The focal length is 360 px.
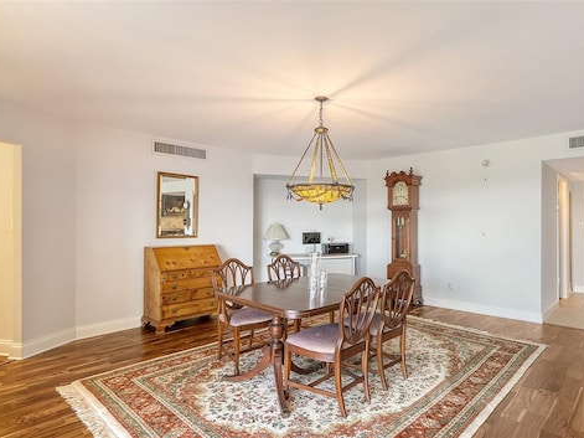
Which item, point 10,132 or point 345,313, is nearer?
point 345,313

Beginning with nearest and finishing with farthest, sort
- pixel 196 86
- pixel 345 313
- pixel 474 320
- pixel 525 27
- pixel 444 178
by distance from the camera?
pixel 525 27, pixel 345 313, pixel 196 86, pixel 474 320, pixel 444 178

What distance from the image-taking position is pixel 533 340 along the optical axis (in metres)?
3.72

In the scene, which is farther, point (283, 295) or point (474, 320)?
point (474, 320)

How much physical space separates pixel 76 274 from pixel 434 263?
4.85 m

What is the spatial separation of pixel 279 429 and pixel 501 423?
1.43 meters

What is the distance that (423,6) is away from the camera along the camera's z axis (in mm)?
1800

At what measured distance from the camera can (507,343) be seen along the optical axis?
12.0 ft

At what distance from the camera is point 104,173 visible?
441 centimetres

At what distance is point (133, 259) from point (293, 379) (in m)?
2.72

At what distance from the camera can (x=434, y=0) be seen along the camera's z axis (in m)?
1.74

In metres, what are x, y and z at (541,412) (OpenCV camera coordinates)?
(1.71, 1.33, 2.31)

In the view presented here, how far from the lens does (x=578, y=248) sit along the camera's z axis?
6348 mm

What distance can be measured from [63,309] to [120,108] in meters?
2.25

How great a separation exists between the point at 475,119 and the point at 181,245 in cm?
398

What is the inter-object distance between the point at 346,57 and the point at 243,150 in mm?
3346

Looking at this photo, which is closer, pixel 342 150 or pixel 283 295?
pixel 283 295

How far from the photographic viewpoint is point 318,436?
2144 millimetres

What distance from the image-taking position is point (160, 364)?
335 centimetres

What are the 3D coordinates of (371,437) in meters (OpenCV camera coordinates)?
(0.48, 1.31, 2.10)

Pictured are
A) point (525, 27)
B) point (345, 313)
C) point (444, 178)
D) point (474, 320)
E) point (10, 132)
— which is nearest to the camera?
point (525, 27)

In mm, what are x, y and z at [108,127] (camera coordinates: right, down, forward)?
(-2148, -1085, 4405)

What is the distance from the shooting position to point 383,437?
2.09m
